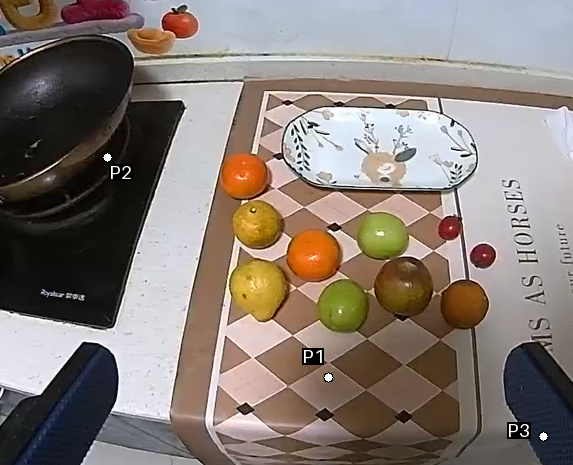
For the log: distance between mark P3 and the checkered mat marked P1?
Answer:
40.9 cm.
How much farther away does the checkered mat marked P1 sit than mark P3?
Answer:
39.5 cm.
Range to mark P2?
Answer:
58.7 cm.
